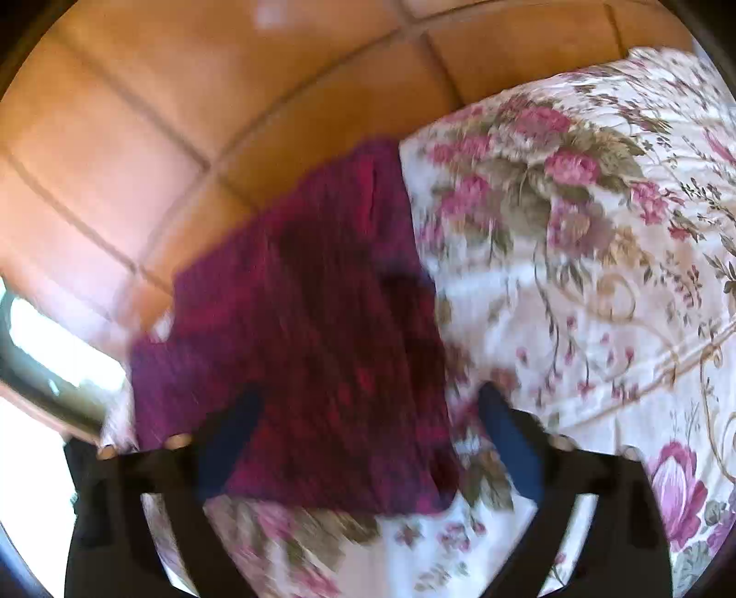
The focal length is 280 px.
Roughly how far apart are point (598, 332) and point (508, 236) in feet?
0.320

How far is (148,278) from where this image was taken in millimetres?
589

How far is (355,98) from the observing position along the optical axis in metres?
0.320

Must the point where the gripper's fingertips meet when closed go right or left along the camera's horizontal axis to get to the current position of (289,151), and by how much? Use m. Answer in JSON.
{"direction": "left", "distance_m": 0.125}

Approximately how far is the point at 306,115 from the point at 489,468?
1.485 ft

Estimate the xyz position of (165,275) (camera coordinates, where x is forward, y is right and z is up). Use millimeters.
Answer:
(589, -522, 85)

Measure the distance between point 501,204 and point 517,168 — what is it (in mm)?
53

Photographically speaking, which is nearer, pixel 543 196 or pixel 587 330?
pixel 587 330

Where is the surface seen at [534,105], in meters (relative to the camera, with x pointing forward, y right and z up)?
(0.233, 0.203, 0.249)

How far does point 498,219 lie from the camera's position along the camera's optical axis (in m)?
0.197

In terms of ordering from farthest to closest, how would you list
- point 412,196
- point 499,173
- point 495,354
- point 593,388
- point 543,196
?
point 412,196 → point 499,173 → point 543,196 → point 495,354 → point 593,388

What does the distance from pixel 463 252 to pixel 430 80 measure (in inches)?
11.62

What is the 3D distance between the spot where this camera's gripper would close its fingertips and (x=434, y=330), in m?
0.069

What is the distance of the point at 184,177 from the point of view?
0.390 metres

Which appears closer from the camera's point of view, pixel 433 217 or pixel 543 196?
pixel 543 196

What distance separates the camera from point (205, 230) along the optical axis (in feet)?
1.633

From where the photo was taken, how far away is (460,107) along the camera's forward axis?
328 millimetres

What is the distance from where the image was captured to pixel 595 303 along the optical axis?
0.127 m

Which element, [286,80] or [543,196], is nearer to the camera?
[543,196]

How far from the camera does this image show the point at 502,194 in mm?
207

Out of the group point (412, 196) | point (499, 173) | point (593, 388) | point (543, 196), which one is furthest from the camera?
point (412, 196)

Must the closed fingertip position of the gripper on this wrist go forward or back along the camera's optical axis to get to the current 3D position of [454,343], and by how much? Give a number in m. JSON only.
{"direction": "forward", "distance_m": 0.039}

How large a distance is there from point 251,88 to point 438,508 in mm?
496

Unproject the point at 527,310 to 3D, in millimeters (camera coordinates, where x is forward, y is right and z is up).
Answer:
(152, 97, -1)

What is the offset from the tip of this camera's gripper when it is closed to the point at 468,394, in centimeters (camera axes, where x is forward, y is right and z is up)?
(1.6, 5.5, -1.2)

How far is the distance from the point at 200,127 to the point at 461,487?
0.532 meters

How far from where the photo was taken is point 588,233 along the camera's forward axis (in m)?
0.149
